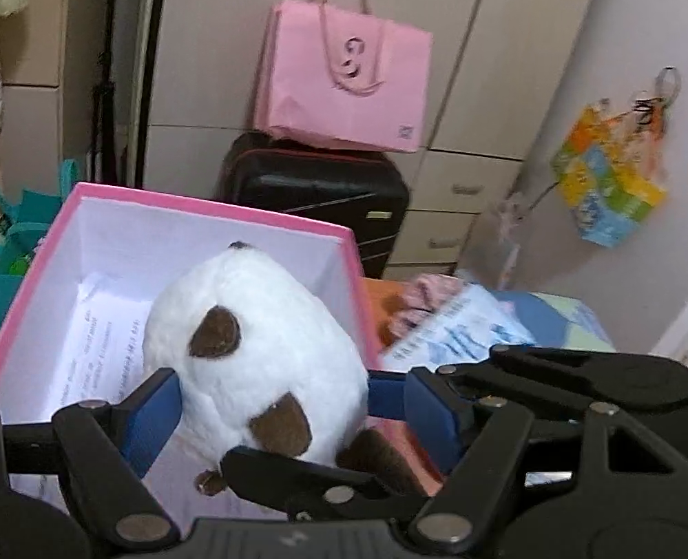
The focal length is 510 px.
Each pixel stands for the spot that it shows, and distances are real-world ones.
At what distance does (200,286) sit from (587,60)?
1331 millimetres

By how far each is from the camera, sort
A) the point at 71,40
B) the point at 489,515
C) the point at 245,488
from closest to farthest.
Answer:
the point at 489,515 < the point at 245,488 < the point at 71,40

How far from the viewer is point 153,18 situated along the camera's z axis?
631mm

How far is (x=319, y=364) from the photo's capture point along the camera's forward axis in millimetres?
152

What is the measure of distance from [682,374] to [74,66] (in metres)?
1.18

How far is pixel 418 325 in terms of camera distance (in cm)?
42.9

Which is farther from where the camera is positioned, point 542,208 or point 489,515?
point 542,208

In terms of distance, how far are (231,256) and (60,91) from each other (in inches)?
41.09

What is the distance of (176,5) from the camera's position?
815 millimetres

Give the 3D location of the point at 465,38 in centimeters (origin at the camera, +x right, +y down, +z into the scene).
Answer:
(28.7, -54.0, 105.3)

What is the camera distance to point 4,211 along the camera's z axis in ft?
2.81

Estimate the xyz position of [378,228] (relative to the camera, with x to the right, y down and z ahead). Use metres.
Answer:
(0.069, -0.101, 1.025)

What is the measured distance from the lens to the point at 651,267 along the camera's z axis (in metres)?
0.98

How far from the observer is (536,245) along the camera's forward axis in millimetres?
1359

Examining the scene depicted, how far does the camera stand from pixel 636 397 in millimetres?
146

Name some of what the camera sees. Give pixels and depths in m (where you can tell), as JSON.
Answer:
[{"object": "black suitcase", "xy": [319, 206]}, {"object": "pink tote bag", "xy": [347, 89], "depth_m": 0.918}, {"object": "open pink box", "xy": [209, 211], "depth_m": 0.356}]

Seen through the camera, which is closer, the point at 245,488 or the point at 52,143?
the point at 245,488

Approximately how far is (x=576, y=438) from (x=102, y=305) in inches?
14.81
